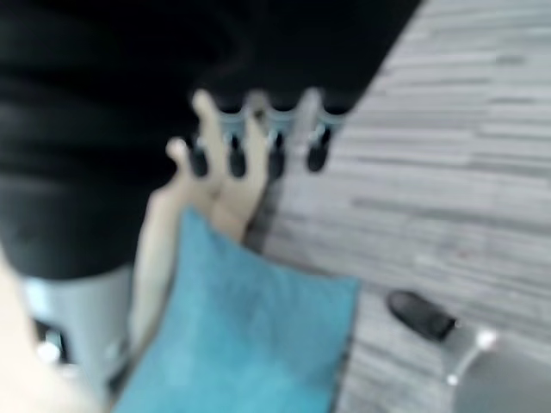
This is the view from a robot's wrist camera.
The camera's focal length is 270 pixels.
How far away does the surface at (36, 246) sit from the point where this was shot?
0.114 meters.
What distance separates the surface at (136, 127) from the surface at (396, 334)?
0.627 meters.
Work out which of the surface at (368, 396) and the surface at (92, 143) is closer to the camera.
The surface at (92, 143).
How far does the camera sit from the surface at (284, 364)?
0.509 meters.
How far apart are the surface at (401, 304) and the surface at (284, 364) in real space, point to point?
0.265 meters.
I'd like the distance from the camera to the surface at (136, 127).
0.069 meters.
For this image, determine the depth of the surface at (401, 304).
0.555 meters.
